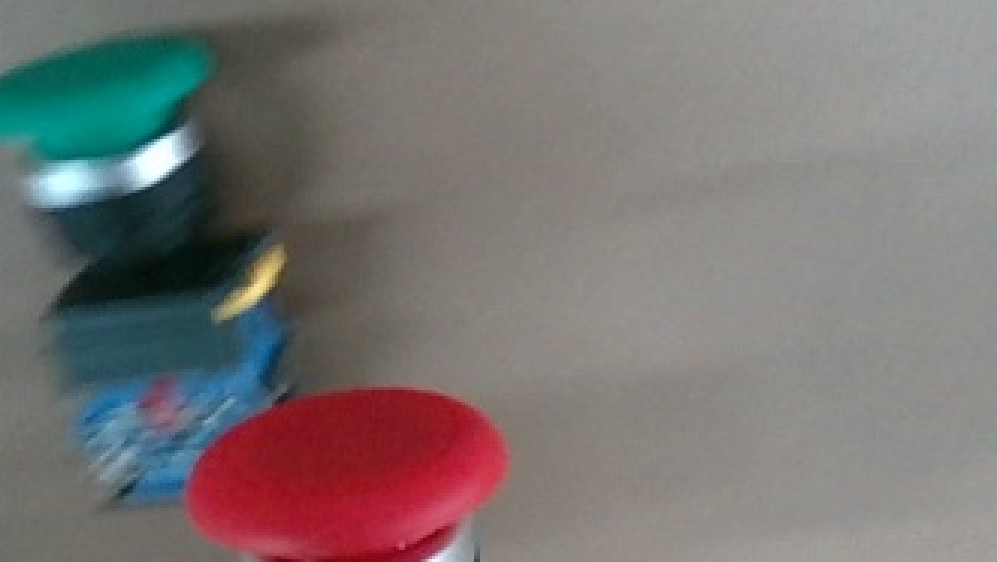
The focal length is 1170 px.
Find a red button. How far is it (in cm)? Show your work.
Position in the image: (345, 487)
Opposite edges: (192, 511), (505, 459)
Apparent span = √((505 − 192)² + (511 − 459)²) = 317 px
True span ≈ 3.7 cm
Distance from the camera = focal length × true span / apparent span = 1170 × 3.7 / 317 = 13.7 cm
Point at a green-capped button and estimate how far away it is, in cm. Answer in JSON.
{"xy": [104, 98], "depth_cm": 18.4}
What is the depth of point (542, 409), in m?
0.236
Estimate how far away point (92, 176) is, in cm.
19.0
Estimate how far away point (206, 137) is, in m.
0.215
